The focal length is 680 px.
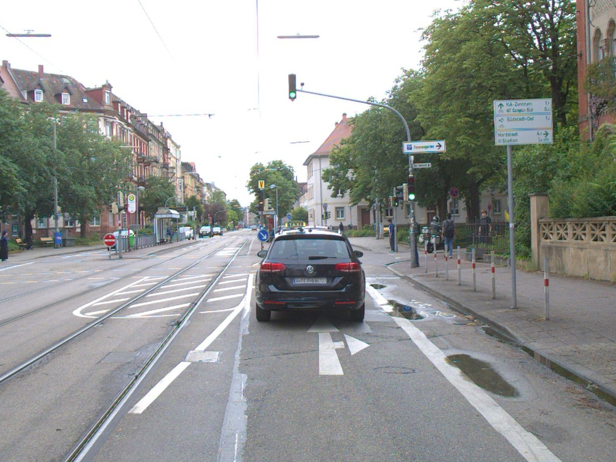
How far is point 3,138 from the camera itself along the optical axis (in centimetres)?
4485

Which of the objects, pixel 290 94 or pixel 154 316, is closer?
pixel 154 316

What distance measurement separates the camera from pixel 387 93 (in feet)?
136

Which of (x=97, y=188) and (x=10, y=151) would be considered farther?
(x=97, y=188)

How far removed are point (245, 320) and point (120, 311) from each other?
9.29 ft

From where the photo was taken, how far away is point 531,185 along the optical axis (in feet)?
65.5

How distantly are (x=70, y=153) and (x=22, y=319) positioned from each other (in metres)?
51.2

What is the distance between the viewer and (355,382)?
6946mm

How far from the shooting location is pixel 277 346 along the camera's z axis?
906 cm

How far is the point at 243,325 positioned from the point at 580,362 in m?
5.17

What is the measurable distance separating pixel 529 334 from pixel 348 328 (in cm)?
264

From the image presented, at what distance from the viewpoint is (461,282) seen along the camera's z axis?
16.5m

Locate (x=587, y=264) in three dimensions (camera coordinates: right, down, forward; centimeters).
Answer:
(655, 74, 1593)

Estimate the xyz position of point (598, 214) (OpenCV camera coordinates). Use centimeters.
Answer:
(667, -37, 1559)

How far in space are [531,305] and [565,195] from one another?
5.86 m

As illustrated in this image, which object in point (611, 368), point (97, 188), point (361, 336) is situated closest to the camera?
point (611, 368)

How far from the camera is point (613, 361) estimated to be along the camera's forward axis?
7789 millimetres

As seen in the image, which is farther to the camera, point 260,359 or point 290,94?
point 290,94

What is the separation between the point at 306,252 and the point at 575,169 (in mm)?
11409

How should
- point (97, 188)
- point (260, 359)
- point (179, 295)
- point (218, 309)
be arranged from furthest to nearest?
point (97, 188)
point (179, 295)
point (218, 309)
point (260, 359)

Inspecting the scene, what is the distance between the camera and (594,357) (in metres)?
8.07

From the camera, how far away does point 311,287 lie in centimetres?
1007

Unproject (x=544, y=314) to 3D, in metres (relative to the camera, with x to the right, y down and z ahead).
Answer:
(3.75, 1.27, 10.80)
